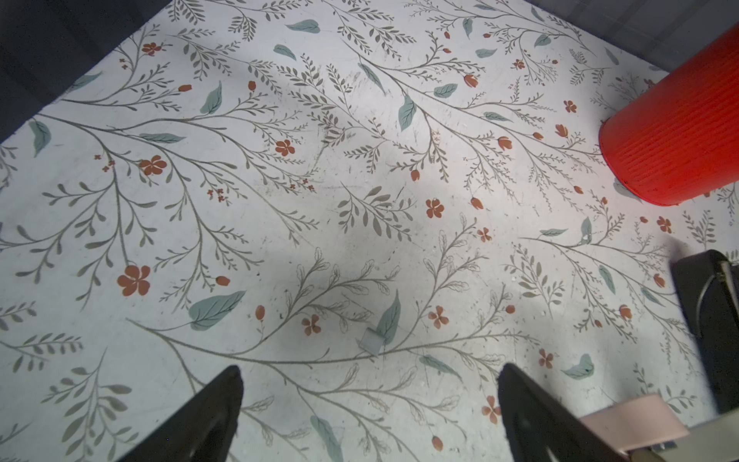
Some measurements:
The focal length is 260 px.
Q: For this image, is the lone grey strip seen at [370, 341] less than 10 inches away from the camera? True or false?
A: true
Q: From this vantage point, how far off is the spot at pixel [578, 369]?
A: about 7.4 inches
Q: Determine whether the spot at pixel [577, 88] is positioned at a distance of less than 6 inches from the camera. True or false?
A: false
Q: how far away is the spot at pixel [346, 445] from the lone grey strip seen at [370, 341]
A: about 2.1 inches
